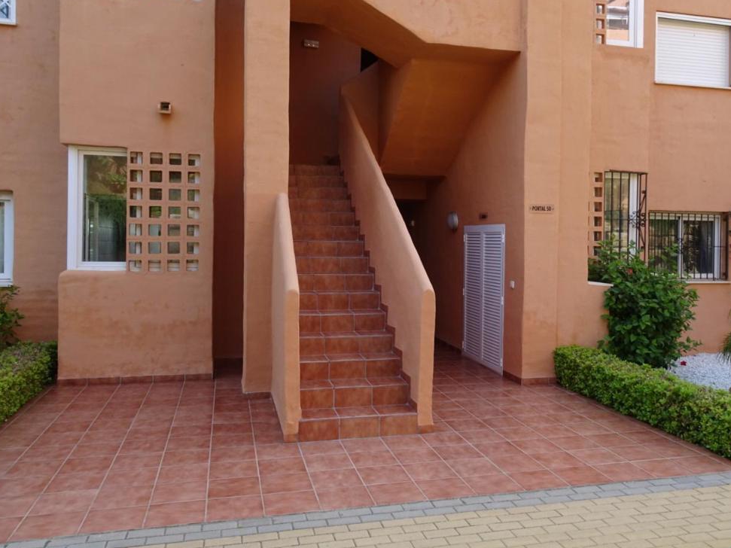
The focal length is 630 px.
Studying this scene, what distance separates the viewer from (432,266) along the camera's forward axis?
38.1ft

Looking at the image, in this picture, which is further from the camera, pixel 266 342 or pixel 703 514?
pixel 266 342

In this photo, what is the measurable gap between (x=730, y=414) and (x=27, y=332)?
8.57m

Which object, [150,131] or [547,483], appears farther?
[150,131]

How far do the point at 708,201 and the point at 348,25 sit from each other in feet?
21.6

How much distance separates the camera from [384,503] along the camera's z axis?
4.75m

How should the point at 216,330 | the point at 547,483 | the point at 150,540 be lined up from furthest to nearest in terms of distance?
the point at 216,330 > the point at 547,483 > the point at 150,540

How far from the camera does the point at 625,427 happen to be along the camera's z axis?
6.49 metres

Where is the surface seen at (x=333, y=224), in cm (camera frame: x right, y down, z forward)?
(-46, -71, 914)

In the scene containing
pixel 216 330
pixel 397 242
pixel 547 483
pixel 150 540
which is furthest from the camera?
pixel 216 330

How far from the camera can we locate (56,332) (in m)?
8.99

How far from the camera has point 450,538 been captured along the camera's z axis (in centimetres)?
420

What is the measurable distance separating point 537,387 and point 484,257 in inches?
81.9

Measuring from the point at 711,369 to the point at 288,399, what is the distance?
21.2 ft

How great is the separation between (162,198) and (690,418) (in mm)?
6626

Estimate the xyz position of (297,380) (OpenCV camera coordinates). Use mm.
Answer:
(-635, 1002, 6074)

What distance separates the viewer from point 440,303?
1131cm

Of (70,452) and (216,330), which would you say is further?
(216,330)

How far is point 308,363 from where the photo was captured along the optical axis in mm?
6786

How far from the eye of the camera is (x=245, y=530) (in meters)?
4.35

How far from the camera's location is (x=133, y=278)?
8295mm

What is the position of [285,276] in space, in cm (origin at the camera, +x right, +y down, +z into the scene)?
(-77, 2, 622)

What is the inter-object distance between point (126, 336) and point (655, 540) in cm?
655
